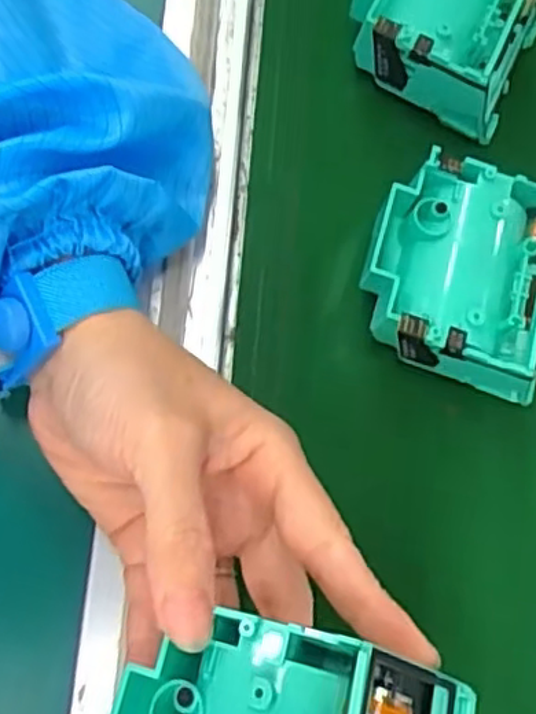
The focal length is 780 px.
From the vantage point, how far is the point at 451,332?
0.909ft

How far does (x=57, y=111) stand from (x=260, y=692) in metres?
0.181

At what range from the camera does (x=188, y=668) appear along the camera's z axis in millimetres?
206

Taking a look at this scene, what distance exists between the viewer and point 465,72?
30.1 centimetres

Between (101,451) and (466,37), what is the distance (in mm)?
219

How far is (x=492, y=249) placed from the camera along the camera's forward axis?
0.286 meters

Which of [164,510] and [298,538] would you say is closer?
[164,510]

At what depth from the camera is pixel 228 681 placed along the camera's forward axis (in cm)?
20.0

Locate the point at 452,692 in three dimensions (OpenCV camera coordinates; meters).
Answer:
(0.046, 0.083, 0.208)

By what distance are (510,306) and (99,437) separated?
153mm

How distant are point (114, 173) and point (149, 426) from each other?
88 millimetres

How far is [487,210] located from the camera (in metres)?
0.290

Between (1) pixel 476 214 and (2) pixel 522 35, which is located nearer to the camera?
(1) pixel 476 214

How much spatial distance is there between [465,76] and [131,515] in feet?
0.681

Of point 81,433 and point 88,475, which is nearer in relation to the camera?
point 81,433

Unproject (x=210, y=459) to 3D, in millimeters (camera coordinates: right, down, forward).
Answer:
(-17, 29, 231)

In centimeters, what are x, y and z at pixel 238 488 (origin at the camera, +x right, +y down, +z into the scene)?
(-0.9, 3.9, 23.8)

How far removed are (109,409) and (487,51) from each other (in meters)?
0.215

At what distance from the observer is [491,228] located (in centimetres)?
28.7

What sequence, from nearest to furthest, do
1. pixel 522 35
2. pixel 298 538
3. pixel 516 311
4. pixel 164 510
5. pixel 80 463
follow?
pixel 164 510, pixel 298 538, pixel 80 463, pixel 516 311, pixel 522 35

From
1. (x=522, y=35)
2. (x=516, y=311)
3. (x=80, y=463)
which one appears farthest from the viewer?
(x=522, y=35)

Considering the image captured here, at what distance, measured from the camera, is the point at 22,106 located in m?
0.246

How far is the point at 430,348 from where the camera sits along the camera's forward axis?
27.7 centimetres
